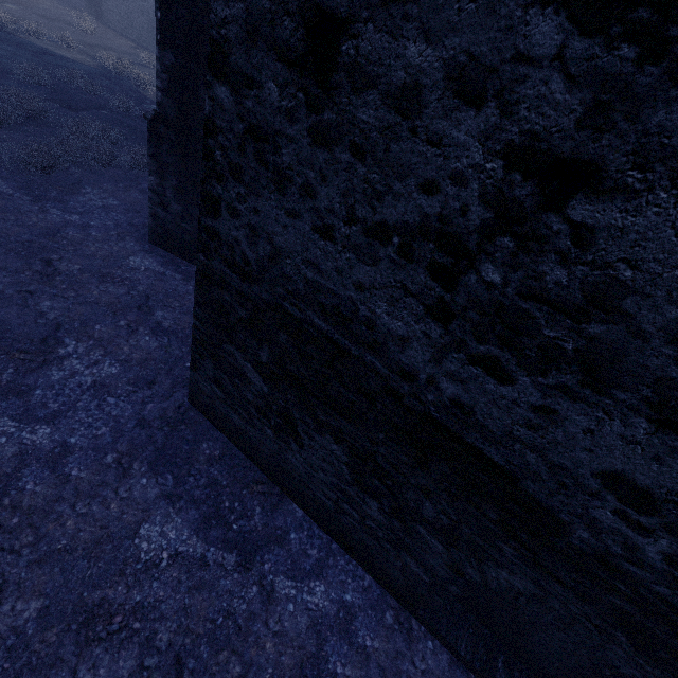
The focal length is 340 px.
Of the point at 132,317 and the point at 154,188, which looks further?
the point at 154,188

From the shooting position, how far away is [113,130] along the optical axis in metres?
9.26

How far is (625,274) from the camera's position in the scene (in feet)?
4.46

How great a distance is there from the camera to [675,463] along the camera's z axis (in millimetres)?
1529

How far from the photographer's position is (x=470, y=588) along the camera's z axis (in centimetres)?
274

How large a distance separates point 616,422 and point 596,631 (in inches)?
65.3

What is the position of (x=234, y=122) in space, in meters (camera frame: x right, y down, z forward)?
(-0.68, -1.42, 2.21)

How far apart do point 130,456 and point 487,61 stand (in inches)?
174

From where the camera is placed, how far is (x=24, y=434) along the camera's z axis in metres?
3.54

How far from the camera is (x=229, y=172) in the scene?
2.41 meters

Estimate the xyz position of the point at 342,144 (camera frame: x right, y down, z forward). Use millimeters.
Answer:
(20, -1057, 1843)

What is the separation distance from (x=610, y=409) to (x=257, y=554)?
3.35 metres

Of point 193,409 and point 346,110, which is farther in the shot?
point 193,409

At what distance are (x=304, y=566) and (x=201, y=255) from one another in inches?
127

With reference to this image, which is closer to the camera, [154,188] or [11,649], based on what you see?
[11,649]

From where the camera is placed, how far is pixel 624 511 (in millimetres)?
1754

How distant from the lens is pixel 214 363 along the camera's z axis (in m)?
3.62

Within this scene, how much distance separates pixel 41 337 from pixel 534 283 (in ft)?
18.2

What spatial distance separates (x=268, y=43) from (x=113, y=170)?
335 inches

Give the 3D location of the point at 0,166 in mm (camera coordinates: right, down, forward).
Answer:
(-6825, -3471, 6836)

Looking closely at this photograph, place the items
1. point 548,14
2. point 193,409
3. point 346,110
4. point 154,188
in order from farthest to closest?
1. point 154,188
2. point 193,409
3. point 346,110
4. point 548,14

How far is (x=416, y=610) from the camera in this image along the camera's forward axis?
3.37 m

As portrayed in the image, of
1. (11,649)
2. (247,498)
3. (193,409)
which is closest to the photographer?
(11,649)
